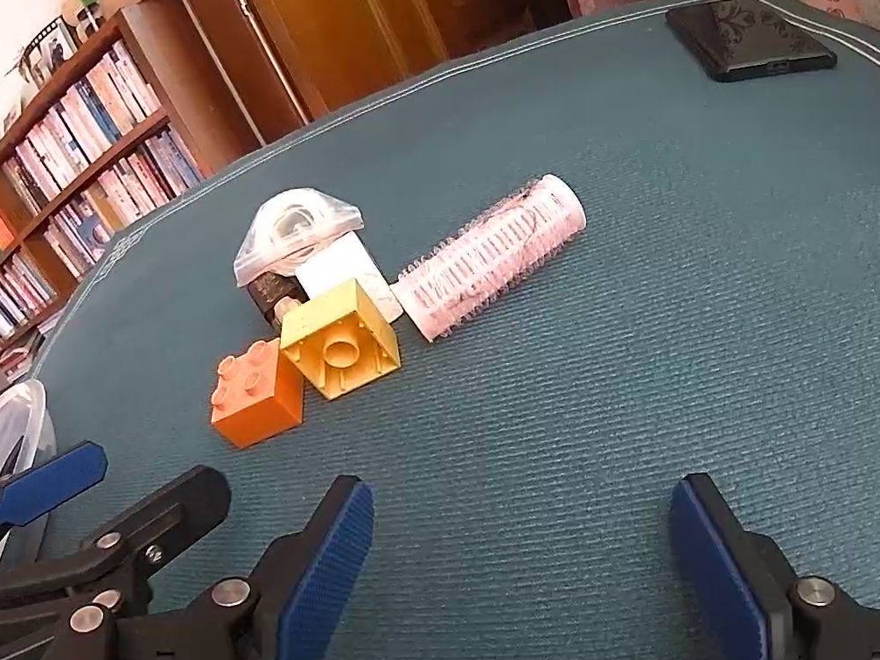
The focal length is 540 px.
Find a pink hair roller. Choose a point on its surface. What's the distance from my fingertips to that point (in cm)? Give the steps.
Where the fingertips would meet: pixel (522, 491), depth ≈ 12.9 cm
Pink hair roller: pixel (488, 256), depth ≈ 17.6 cm
Ahead = object depth - fingertip depth = 17.6 - 12.9 = 4.7 cm
Right of the fingertips ≈ -1.1 cm
Down from the fingertips ≈ -6.5 cm
Distance = √(ahead² + right² + down²) = √(4.7² + (-1.1)² + (-6.5)²) = 8.1 cm
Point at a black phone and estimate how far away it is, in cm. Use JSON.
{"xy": [749, 40], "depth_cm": 27.0}
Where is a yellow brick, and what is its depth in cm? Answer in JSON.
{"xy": [341, 340], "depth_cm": 17.3}
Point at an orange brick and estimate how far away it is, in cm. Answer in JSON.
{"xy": [256, 391], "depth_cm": 17.5}
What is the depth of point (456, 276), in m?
0.175
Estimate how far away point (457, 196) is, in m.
0.258
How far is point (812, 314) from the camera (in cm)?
14.1
